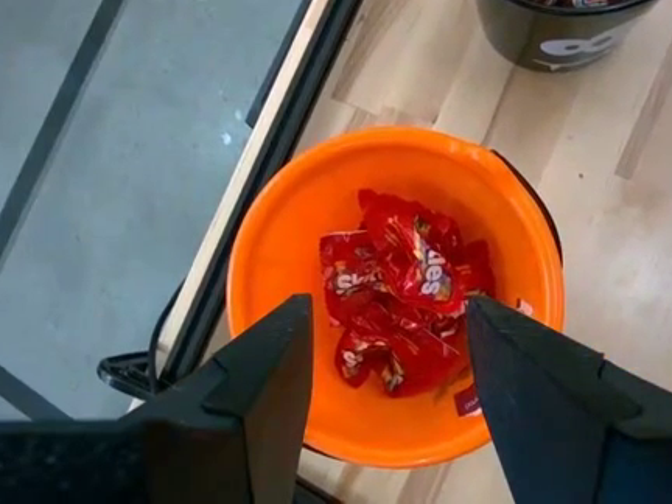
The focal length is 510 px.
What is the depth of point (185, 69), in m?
1.42
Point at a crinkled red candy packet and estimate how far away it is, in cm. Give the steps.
Pixel: (402, 269)
Endpoints: (364, 381), (429, 209)
Apparent span = sqrt((429 - 364)^2 + (381 - 209)^2) = 184 px
Actual span: about 11.4 cm
Distance = focal length * actual span / apparent span = 510 * 11.4 / 184 = 31.6 cm
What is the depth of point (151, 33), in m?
1.47
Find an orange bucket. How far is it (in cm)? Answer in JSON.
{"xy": [378, 431], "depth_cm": 26.0}
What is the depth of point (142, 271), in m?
1.37
